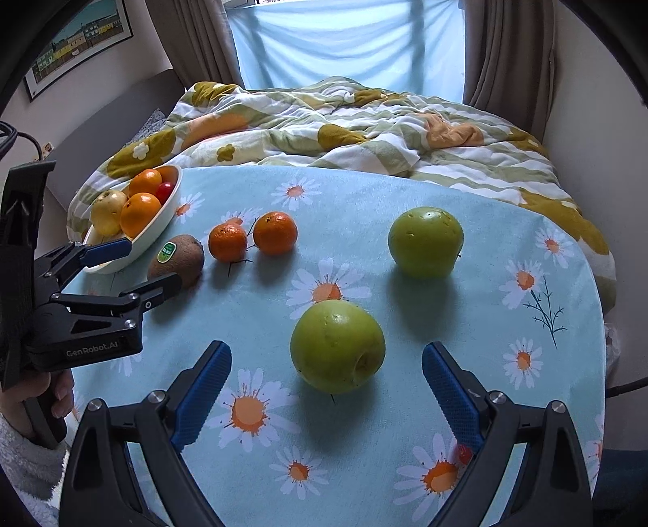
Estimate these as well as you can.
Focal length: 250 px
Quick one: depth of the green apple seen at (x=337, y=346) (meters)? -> Maybe 0.116 m.
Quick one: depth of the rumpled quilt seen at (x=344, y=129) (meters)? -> Maybe 0.607 m.
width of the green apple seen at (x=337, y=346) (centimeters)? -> Around 5.0 cm across.
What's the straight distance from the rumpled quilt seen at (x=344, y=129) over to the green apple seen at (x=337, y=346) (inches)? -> Roughly 26.1 in in a straight line.
